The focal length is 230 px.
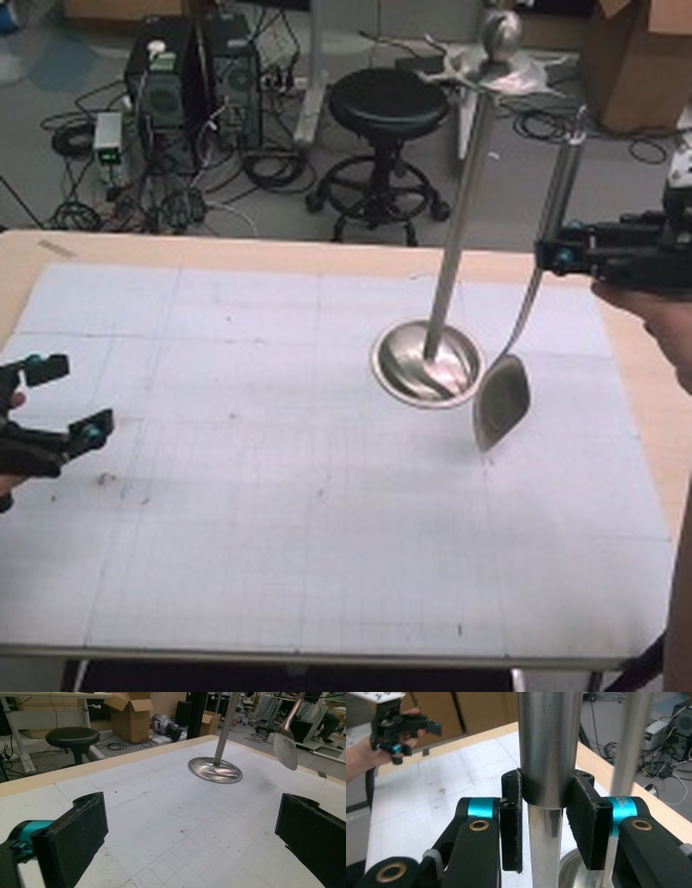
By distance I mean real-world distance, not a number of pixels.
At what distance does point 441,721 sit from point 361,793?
86.7cm

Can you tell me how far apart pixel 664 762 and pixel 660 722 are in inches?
14.30

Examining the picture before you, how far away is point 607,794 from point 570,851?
174mm

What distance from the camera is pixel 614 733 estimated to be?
76.35 inches

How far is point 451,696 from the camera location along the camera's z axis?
193.2cm

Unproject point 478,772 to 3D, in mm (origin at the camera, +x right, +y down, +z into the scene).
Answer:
(-109, -49, 616)

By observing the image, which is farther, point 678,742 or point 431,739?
point 431,739

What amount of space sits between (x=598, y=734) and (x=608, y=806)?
2.051 metres

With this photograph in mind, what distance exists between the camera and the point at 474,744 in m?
0.725

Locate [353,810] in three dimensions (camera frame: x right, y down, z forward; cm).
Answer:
(-110.2, 13.9, 153.4)

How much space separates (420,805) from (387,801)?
0.324 feet

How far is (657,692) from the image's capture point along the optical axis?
2.392 metres

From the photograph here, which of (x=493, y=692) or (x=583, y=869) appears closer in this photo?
(x=583, y=869)

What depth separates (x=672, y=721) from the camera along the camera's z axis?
56.98 inches

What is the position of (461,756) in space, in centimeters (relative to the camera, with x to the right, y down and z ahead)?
(-17.2, -10.2, 68.5)

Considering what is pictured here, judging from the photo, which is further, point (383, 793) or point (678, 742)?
point (678, 742)

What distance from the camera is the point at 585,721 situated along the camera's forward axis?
7.046ft

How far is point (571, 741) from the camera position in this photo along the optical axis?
8.8 cm

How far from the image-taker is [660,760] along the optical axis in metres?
1.550

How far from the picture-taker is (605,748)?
1791 mm

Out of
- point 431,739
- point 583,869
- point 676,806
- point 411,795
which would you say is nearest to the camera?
point 583,869

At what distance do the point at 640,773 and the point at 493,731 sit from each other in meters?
1.179

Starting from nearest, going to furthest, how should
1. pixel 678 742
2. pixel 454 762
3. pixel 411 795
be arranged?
pixel 411 795 < pixel 454 762 < pixel 678 742
